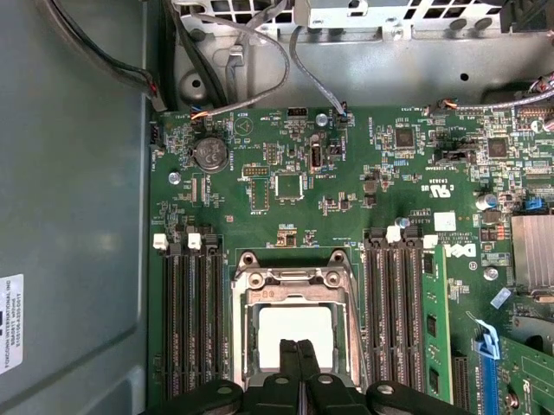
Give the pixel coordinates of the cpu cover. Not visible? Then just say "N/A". (x=294, y=281)
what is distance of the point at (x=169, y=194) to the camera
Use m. ~0.218 m.
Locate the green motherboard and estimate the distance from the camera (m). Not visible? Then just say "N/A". (x=346, y=200), 0.214 m
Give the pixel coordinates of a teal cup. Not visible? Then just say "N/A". N/A
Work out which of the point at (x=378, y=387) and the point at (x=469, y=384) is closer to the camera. The point at (x=378, y=387).
